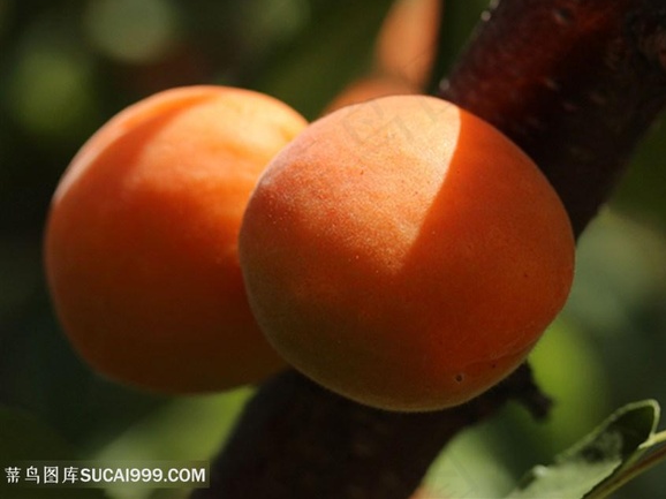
Could you estimate how far the surface at x=530, y=180 is from the camera?
A. 144 millimeters
B. 229 millimeters
B

Give the depth of the orange apricot located at x=405, y=252 relative to the camera.
A. 710 millimeters
B. 122 millimeters
C. 220 millimeters
D. 395 millimeters
C

Distance, the surface at x=542, y=51 to the orange apricot located at x=405, y=252?
A. 100 millimeters
B. 193 millimeters
C. 52 millimeters
C

Please report the distance between the lens and the surface at x=279, y=216.
A. 118 millimeters
B. 62 millimeters
C. 226 millimeters
C

